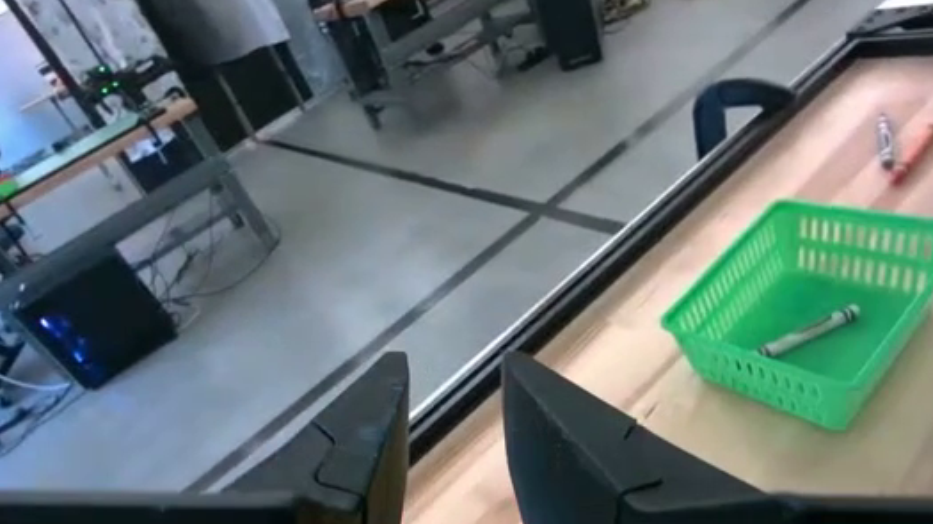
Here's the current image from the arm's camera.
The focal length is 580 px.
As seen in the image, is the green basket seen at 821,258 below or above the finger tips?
Above.

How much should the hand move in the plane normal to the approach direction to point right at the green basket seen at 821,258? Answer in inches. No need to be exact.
11 in right and 3 in down.

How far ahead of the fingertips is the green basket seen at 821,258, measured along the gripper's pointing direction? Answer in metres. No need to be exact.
0.30 m.

